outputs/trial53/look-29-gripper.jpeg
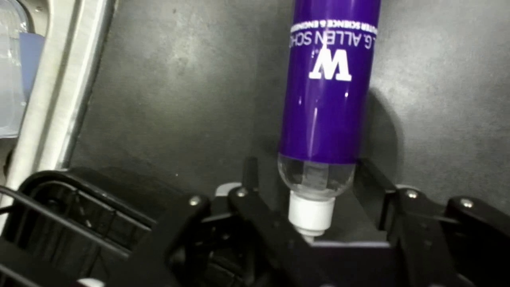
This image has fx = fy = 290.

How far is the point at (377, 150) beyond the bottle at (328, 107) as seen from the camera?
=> 2.2 inches.
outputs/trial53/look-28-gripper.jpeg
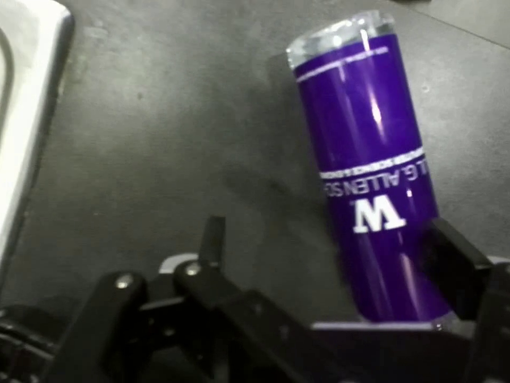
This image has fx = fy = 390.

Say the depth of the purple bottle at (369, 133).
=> 6.3 inches.
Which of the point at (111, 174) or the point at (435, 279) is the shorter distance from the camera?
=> The point at (435, 279).
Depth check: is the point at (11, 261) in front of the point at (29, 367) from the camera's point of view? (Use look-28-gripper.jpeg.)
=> No.
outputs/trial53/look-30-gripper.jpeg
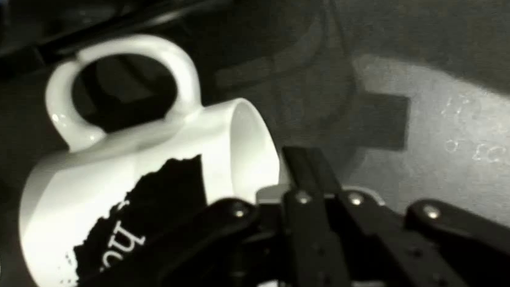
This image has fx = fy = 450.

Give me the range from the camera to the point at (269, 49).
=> 9.4 inches.
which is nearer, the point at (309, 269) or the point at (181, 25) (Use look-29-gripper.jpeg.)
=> The point at (309, 269).
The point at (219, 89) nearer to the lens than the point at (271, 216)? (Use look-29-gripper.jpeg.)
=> No.
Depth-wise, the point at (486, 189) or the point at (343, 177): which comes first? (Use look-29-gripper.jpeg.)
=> The point at (343, 177).
